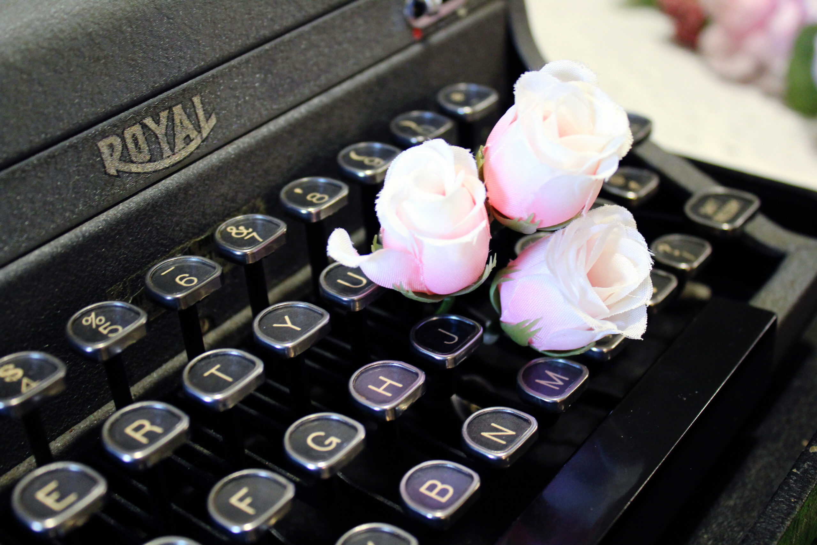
the typewriter key at column 314, row 214 compared to the artificial rose at column 553, row 147, nearer	artificial rose
the cluster of roses span across (centimeters)	6
estimated depth of the cluster of roses (centimeters)	24
